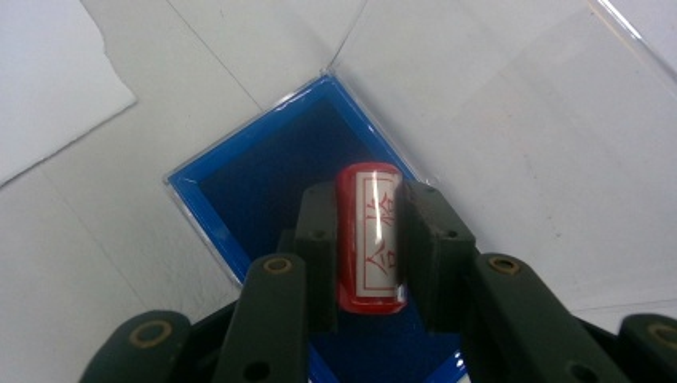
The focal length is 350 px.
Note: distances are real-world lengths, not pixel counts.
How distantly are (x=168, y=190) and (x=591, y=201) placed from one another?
20.3cm

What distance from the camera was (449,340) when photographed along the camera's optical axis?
0.137 m

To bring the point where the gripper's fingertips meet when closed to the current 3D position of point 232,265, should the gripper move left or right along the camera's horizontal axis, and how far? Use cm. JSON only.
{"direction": "left", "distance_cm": 5.0}

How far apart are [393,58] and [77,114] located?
151 mm

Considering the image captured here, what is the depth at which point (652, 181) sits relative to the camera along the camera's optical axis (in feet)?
0.582

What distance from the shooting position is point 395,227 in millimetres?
90

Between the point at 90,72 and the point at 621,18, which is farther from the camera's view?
the point at 621,18

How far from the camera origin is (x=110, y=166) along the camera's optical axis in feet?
0.502

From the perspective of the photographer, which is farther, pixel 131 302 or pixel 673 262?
pixel 673 262

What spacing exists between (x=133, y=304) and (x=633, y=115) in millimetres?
261

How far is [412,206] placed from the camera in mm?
88

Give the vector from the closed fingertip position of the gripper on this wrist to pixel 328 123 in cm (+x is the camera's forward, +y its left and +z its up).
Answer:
(3.7, 1.3, 3.6)

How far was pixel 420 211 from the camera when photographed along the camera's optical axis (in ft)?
0.275

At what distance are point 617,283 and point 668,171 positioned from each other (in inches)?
2.67

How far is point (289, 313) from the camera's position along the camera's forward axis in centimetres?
5.7

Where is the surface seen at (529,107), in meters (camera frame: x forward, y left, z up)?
(0.178, -0.099, 0.043)

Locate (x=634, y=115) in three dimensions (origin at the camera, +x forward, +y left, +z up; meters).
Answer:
(0.184, -0.159, 0.040)

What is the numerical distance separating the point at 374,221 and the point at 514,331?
4.3 centimetres

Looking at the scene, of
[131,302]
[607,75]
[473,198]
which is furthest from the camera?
[607,75]

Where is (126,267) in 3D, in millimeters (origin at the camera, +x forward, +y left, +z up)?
(146, 89, -32)

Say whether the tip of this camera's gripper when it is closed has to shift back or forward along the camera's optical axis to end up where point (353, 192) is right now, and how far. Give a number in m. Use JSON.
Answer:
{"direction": "back", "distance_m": 0.020}

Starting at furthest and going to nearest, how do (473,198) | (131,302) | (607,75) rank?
(607,75)
(473,198)
(131,302)

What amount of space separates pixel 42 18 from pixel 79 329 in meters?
0.145

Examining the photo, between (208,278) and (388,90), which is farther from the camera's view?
(388,90)

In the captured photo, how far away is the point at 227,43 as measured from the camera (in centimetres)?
17.0

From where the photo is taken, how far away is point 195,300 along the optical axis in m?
0.146

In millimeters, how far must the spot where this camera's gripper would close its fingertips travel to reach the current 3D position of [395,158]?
44
